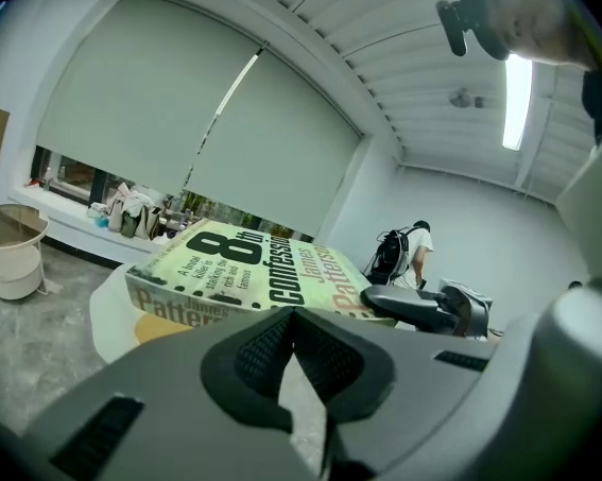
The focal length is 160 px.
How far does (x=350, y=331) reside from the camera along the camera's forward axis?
2.83 inches

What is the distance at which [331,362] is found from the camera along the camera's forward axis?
0.230 feet

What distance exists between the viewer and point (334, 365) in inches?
2.67

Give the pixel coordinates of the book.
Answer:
[261,267]

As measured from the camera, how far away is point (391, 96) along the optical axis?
0.940m

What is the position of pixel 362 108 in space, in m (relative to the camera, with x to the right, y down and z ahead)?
(0.477, -0.984, 0.949)

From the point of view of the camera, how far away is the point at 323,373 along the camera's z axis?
7.5cm

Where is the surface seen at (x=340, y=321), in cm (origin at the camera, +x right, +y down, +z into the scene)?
(2.2, 4.5, 8.4)

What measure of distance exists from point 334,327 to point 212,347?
5.8 centimetres

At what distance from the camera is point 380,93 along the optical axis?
900mm

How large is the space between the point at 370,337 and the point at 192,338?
81 mm

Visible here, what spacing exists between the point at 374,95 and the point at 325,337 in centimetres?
152.7

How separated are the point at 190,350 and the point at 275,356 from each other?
0.052 metres

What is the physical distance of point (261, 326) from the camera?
0.078m

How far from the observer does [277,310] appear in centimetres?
9.8
